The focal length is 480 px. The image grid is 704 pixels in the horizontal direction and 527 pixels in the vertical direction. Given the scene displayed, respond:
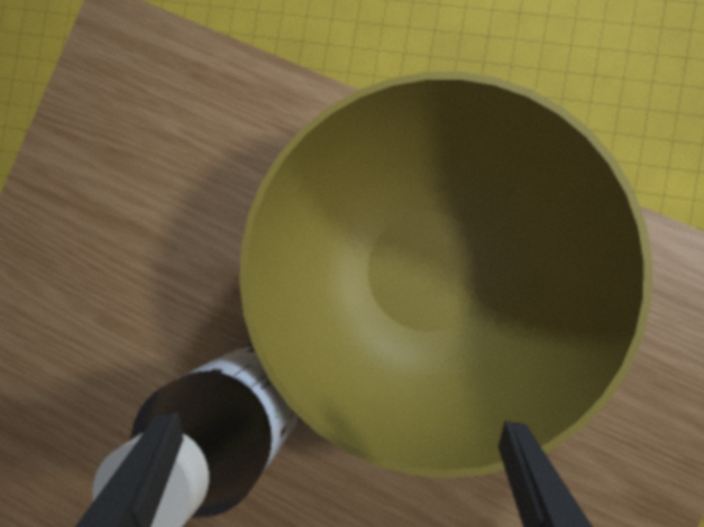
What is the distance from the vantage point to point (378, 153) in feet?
0.749

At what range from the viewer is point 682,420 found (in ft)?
0.782

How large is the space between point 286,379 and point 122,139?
17.4 centimetres

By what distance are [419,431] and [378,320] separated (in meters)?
0.060

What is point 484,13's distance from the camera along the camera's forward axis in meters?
0.251

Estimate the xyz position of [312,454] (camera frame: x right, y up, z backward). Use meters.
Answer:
(-0.021, -0.102, -0.257)

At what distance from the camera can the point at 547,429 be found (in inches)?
7.33

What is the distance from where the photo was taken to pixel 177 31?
0.267 meters

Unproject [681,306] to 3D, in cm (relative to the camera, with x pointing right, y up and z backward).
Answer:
(16.3, -2.1, -23.9)

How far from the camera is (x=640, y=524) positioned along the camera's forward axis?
240mm

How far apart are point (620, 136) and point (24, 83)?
1.090ft

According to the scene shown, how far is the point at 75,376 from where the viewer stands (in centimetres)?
27.1

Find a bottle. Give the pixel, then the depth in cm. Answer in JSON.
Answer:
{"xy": [217, 438], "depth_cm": 15.9}

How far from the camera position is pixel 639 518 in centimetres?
24.0

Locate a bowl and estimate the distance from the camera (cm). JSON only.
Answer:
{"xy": [445, 272], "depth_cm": 24.7}
